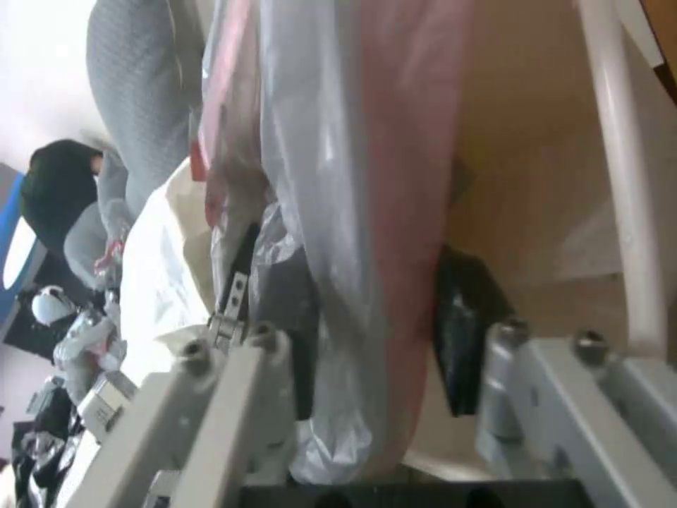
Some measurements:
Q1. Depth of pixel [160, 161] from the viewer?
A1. 619 mm

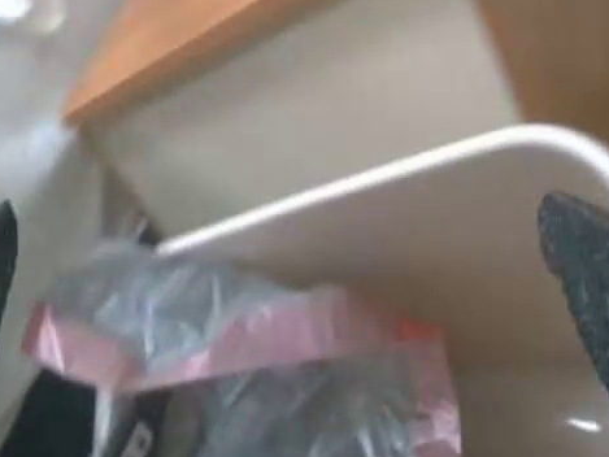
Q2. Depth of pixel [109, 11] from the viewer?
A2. 699 mm

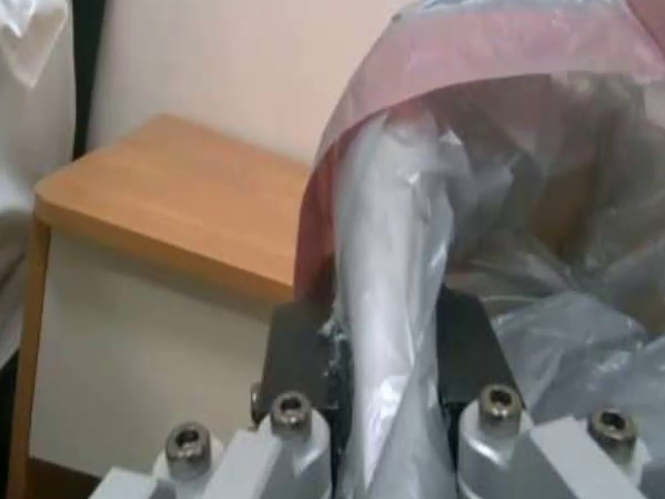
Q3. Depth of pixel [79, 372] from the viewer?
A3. 402 mm

